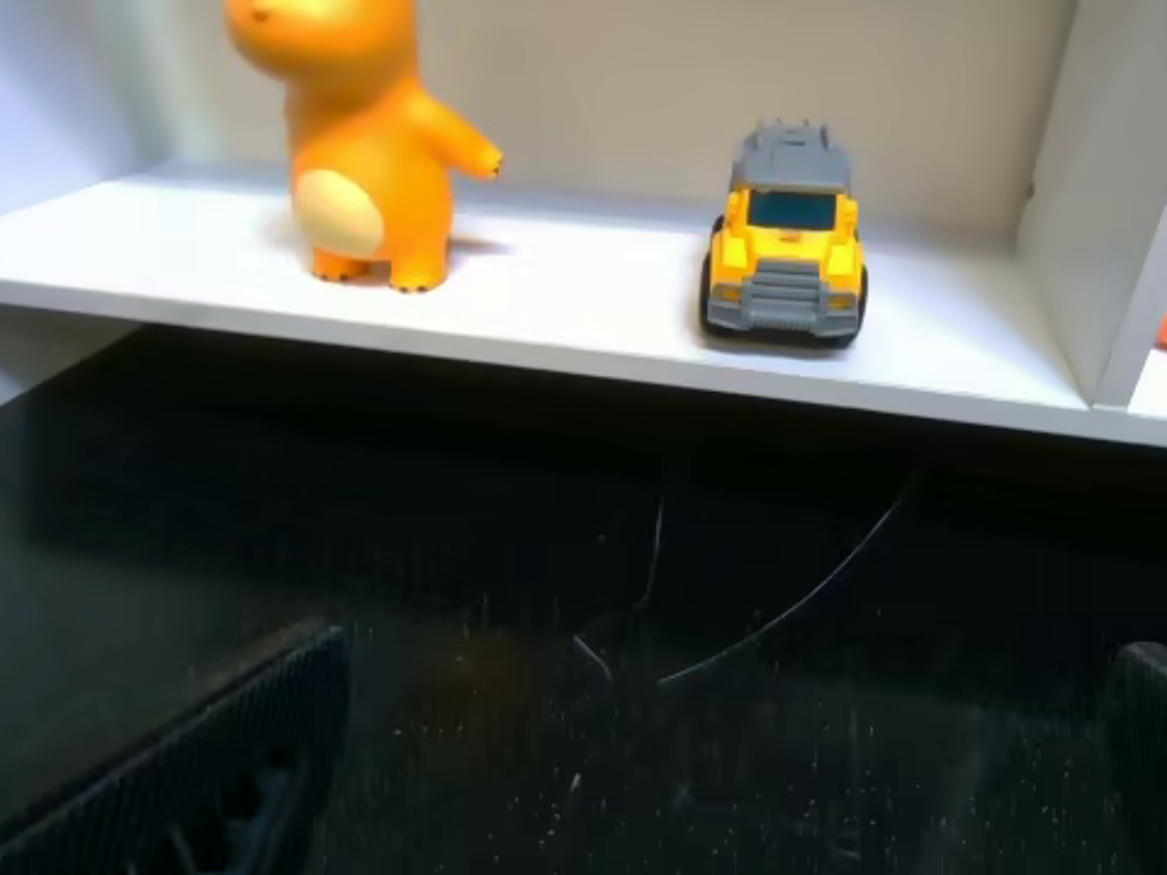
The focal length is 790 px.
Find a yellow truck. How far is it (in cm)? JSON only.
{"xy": [786, 280], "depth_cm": 28.4}
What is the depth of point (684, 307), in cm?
34.3
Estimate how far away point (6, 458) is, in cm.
38.8
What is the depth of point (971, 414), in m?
0.29
